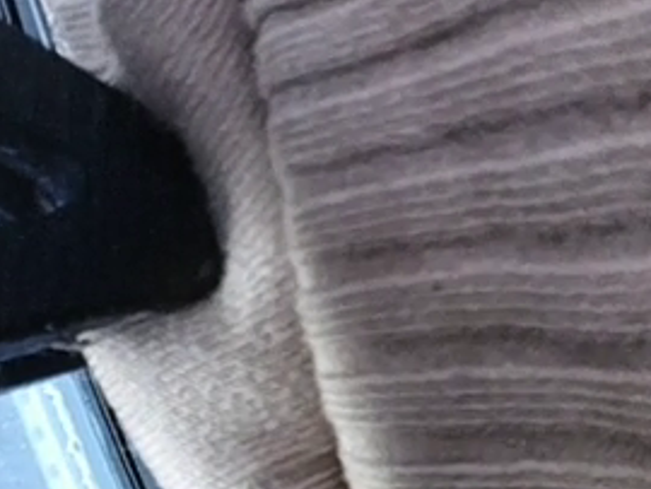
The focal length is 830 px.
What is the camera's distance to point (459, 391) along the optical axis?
64 millimetres

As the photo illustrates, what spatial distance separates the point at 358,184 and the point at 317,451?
0.025m

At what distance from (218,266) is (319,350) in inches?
0.50

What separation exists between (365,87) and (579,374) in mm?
28

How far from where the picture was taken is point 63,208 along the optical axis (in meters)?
0.068

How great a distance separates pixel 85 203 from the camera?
0.229ft

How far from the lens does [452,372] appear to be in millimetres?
64

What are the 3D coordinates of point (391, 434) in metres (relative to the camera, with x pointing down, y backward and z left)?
(0.016, -0.069, -0.006)

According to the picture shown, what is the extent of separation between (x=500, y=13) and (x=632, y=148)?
1.3 centimetres

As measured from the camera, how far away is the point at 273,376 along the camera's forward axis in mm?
75

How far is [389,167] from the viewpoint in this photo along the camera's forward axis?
65 millimetres

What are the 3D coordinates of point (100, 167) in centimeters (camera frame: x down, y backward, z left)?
(-0.7, -7.2, 2.0)

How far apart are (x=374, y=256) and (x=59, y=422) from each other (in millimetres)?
147

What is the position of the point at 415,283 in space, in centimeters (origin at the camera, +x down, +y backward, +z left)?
(0.3, -6.5, -0.7)

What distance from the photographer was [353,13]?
0.065 m

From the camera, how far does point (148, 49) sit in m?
0.078

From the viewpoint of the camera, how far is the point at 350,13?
6.6cm
